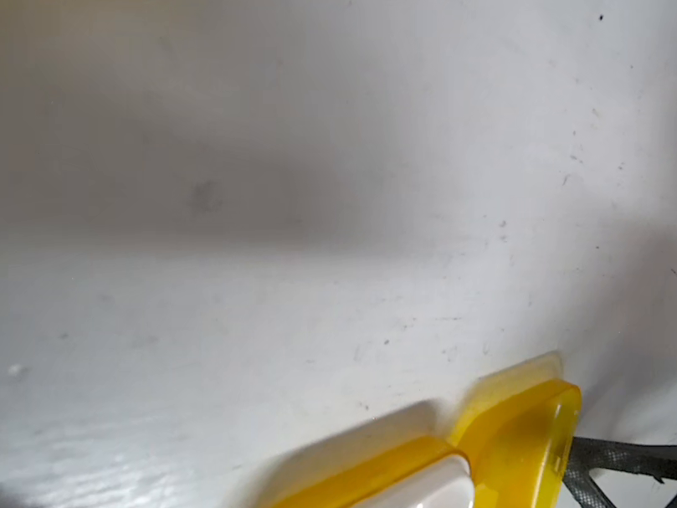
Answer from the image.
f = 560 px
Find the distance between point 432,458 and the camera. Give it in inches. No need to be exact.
5 inches from the camera.
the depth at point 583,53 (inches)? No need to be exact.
Around 6 inches.
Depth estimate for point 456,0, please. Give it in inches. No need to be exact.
That's 5 inches.
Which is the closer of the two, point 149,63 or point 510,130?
That would be point 149,63.
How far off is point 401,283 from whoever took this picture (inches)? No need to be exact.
I'd estimate 5 inches.
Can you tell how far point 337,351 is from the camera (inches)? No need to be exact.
Point 337,351 sits about 5 inches away.
